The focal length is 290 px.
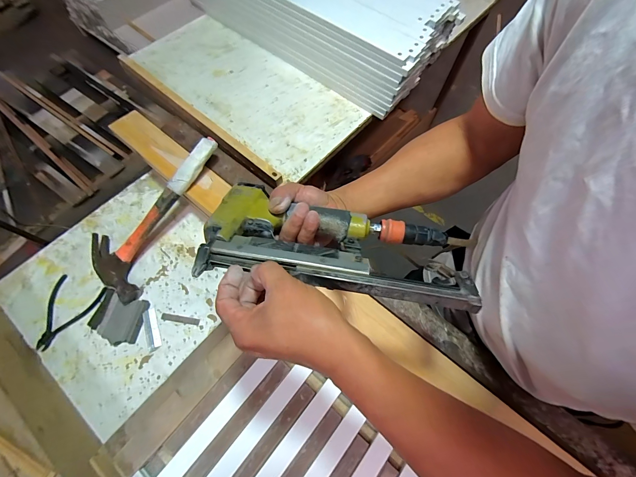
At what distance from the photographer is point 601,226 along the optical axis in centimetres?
19.3

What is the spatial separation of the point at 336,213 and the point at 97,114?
177.7cm

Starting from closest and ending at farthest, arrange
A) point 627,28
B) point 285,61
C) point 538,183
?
point 627,28
point 538,183
point 285,61

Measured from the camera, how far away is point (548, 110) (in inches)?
8.77

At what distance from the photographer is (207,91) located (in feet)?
2.231

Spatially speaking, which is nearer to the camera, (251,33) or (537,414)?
(537,414)

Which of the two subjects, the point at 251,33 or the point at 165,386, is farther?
the point at 251,33

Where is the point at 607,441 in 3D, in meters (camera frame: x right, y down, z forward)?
(0.352, 0.248, 0.350)

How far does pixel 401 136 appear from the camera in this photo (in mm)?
1361

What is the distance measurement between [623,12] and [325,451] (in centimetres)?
48.4

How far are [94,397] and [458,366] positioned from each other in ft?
1.700

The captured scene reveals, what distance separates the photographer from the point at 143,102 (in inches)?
62.09

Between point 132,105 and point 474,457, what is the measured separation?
6.452 ft

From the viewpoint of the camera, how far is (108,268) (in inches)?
18.36

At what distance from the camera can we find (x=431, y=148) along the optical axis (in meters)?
0.368

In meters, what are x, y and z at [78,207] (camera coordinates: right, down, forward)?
(-1.074, -0.137, 1.287)

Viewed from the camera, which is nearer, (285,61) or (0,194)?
(285,61)

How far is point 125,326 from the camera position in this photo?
0.457 m

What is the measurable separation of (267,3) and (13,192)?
5.437 ft

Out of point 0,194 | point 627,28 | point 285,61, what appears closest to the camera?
point 627,28

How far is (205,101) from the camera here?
2.185 ft

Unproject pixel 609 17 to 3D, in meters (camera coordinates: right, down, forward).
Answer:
(0.179, -0.136, 0.177)

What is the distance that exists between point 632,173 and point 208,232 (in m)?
0.324
